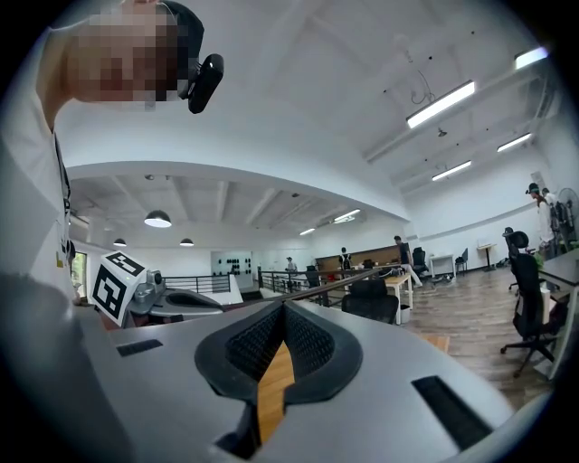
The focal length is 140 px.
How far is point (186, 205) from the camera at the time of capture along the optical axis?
13.745 feet

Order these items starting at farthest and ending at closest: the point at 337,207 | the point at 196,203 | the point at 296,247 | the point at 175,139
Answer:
the point at 296,247 → the point at 337,207 → the point at 196,203 → the point at 175,139

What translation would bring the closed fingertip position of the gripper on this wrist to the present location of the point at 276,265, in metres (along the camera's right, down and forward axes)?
(-0.557, 1.499, 6.034)

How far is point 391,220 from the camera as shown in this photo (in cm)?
436.8

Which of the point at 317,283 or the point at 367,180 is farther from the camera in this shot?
the point at 317,283

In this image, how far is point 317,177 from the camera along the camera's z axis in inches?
64.71

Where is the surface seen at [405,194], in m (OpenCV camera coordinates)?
(3.985, -1.254, 3.733)

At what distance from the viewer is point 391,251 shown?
432.8cm

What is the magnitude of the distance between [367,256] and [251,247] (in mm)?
5185

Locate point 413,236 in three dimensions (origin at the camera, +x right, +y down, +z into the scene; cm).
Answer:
(421.2, 16.3, 364.8)

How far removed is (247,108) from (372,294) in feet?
8.205

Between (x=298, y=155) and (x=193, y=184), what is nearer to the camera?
(x=298, y=155)

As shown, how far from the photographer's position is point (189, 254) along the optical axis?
509.5 centimetres

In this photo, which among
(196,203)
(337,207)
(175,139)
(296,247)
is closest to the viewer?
(175,139)

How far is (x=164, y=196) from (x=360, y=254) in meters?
7.431

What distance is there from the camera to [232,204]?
4.766 metres

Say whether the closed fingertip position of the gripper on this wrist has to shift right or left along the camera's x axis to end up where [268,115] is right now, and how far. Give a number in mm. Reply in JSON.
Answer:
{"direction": "left", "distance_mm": 269}

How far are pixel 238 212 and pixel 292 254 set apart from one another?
304.0 cm

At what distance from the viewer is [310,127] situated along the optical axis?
1902 mm

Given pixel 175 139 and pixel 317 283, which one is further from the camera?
pixel 317 283

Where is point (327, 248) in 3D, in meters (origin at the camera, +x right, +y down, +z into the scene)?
(1.896, 0.804, 6.426)

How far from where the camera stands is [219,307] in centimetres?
18.0

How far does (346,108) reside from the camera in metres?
1.716

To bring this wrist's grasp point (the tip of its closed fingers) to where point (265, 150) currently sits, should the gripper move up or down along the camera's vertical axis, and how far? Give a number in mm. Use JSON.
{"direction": "up", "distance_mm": 933}

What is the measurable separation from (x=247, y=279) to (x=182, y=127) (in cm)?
685.1

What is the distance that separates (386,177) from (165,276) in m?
8.699

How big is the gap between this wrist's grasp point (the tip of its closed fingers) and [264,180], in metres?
1.380
